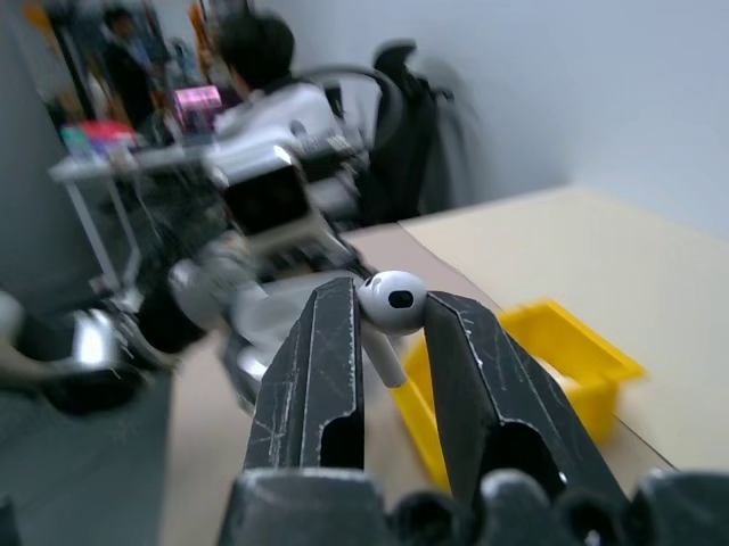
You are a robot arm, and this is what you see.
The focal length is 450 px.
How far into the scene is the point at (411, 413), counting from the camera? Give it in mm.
382 mm.
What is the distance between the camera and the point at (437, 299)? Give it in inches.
3.6 in.
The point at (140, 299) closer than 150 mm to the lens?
No.
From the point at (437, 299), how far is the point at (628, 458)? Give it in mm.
357 mm.
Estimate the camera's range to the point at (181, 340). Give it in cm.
33.7 cm.
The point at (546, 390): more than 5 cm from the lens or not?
Yes.
